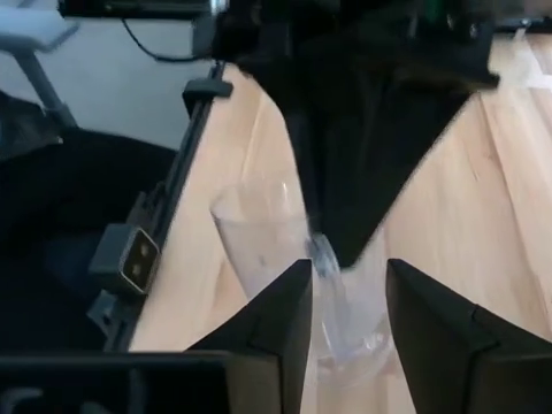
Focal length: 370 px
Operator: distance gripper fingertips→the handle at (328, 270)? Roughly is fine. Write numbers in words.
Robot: Two centimetres.
